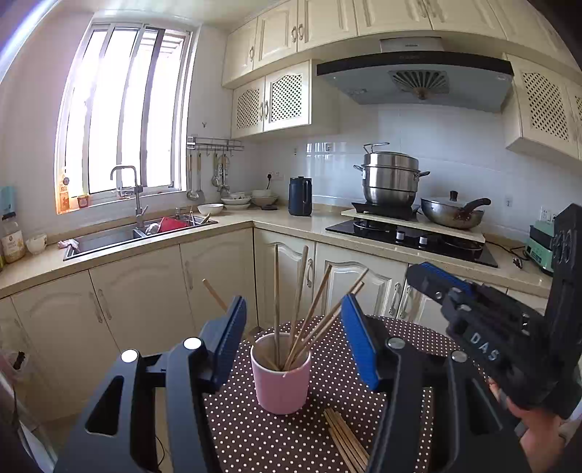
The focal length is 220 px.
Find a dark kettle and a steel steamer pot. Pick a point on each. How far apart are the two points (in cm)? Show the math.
Dark kettle: at (299, 196), depth ≈ 126.0 cm
Steel steamer pot: at (391, 178), depth ≈ 87.7 cm
Offset across the image ≈ 38.7 cm
Depth offset = 126.0 − 87.7 = 38.3 cm
Straight-line distance = √(offset across the image² + depth offset²) = √(38.7² + 38.3²) = 54.4 cm
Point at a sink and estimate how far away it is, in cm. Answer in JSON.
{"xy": [108, 238], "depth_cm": 91.6}
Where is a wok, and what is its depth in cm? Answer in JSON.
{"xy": [453, 213], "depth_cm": 68.6}
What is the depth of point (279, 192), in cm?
178.3
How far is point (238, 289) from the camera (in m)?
1.18
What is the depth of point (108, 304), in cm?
62.4
